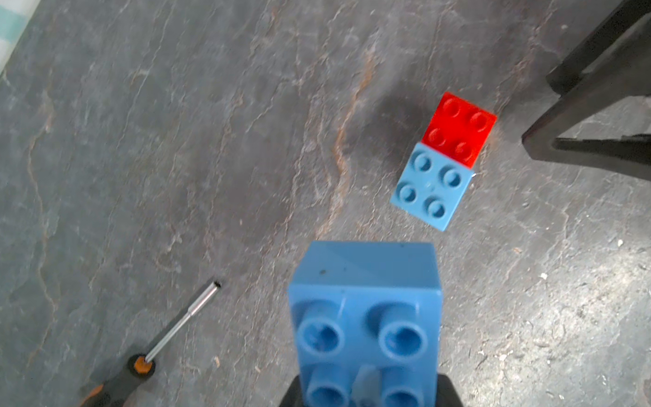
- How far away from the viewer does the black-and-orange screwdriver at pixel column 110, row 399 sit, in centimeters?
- 29.1 cm, roughly.
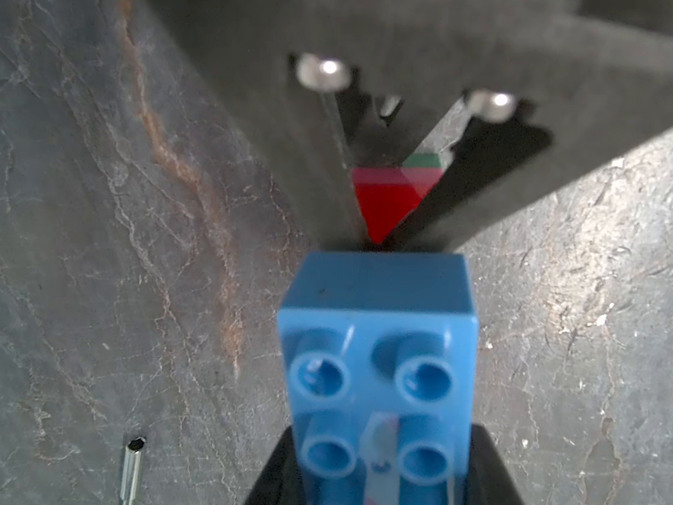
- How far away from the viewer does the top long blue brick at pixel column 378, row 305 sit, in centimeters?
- 6.6 cm, roughly.
